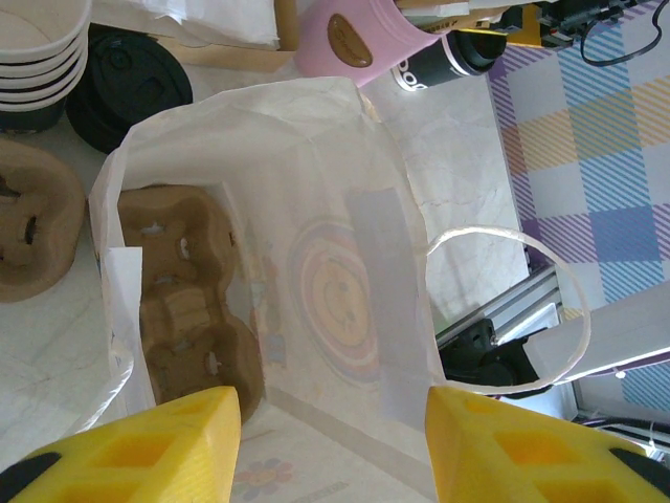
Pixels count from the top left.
If something struck the brown cup carrier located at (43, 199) on its right as seen in the photo, would the brown cup carrier move toward the middle or the edge of the frame? -> the edge
Should a person facing the camera turn left to look at the brown cup carrier? -> no
